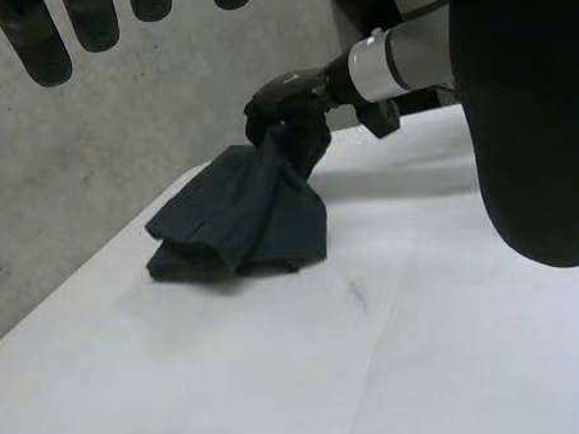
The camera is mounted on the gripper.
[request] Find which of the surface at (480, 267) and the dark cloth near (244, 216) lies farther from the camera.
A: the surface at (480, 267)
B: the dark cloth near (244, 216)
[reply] B
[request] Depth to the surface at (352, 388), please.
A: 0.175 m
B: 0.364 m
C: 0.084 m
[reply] B
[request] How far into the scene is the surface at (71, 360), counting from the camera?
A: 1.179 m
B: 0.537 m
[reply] B
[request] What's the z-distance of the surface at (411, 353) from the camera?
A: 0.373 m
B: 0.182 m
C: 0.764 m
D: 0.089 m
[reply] A
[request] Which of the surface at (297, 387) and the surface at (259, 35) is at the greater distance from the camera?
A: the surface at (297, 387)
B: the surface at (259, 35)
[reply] B
